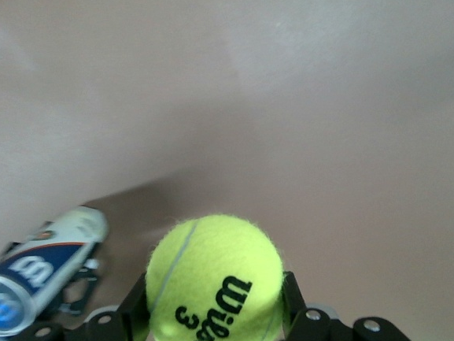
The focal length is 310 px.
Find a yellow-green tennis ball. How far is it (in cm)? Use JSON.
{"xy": [215, 273], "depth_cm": 11.4}
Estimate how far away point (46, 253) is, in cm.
37.6
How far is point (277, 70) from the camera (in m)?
0.450
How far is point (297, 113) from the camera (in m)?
0.468
